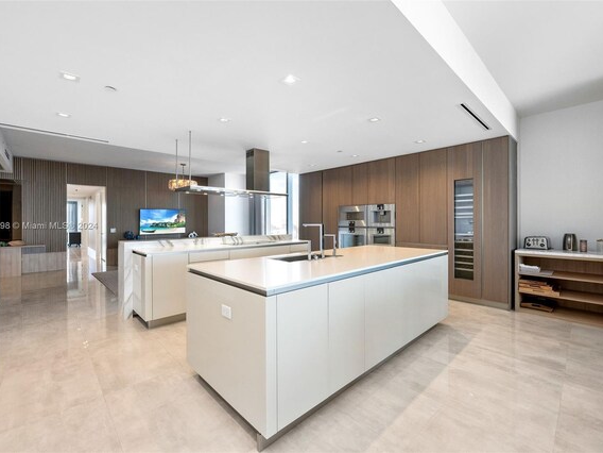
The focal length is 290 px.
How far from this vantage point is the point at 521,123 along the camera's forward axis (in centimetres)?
437

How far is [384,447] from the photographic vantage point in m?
1.61

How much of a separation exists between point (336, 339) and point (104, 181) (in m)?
8.36

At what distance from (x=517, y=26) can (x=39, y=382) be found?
15.3ft

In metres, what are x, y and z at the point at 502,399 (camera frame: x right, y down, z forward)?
(1.40, 1.20, 2.04)

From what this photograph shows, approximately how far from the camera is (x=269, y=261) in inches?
102

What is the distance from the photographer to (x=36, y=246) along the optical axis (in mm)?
6886

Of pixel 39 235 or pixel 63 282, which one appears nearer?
pixel 63 282

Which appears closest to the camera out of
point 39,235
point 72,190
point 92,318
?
point 92,318

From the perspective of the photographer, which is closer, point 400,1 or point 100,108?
point 400,1

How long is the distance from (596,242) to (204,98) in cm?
501

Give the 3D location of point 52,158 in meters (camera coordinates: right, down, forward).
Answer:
(-5.86, -1.59, 6.90)

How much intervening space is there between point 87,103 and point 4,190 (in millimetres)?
7203

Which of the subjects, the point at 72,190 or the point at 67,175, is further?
the point at 72,190

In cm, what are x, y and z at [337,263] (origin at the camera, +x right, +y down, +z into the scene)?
(30, 31, 247)

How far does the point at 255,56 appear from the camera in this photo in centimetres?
201

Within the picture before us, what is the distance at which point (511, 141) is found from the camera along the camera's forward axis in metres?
4.13

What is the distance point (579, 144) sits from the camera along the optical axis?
393 centimetres

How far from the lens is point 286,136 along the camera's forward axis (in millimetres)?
4011

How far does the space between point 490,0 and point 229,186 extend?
7.57 metres

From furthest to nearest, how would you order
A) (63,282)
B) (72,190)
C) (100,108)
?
1. (72,190)
2. (63,282)
3. (100,108)

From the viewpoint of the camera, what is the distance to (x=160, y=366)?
8.20 ft

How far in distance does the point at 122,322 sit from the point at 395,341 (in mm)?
3138
